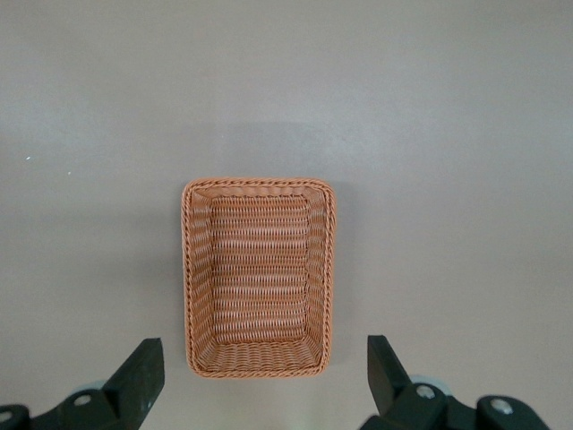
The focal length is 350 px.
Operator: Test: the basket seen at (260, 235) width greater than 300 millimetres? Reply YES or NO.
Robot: NO
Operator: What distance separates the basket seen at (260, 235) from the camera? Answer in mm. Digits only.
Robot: 614
